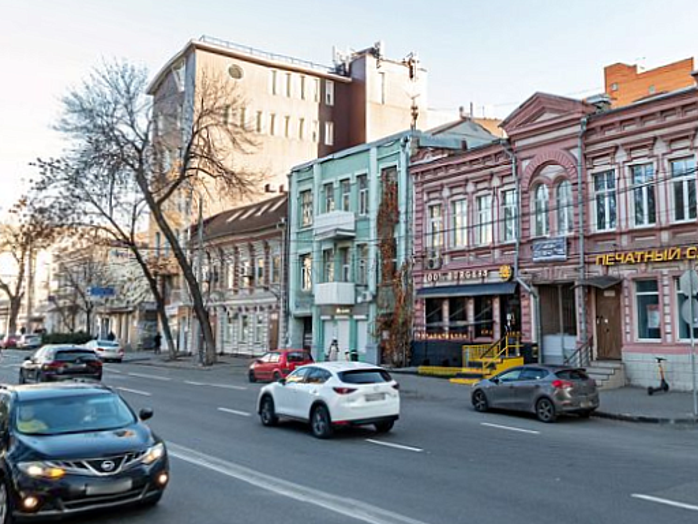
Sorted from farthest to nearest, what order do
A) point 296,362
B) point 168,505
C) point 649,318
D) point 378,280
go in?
point 378,280 → point 296,362 → point 649,318 → point 168,505

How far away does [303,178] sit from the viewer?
39.8m

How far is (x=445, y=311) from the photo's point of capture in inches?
1205

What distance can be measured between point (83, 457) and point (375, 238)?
27596mm

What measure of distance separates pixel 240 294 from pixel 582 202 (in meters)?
25.8

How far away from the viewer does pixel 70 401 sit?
26.8 feet

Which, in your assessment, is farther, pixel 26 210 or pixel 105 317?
pixel 105 317

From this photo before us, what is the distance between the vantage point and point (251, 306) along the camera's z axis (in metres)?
44.3

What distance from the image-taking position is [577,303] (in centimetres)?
2515

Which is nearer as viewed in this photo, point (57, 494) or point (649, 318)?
point (57, 494)

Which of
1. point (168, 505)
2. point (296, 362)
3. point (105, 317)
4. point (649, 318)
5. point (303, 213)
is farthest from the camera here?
point (105, 317)

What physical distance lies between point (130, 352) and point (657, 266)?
42.7 m

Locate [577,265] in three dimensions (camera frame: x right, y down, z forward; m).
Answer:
(8.01, 0.12, 25.20)

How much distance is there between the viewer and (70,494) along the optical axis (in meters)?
6.75

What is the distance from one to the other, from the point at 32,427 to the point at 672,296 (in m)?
20.3

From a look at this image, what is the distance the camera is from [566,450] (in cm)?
1259

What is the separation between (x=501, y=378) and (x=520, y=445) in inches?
218

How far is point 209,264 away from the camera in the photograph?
48.4 meters

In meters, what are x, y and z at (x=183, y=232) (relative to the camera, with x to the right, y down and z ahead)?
(-12.76, -2.25, 53.03)

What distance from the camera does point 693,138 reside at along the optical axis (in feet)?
73.4

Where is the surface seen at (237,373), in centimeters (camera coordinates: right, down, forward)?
(-553, 550, 3436)

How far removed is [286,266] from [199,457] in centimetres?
2964
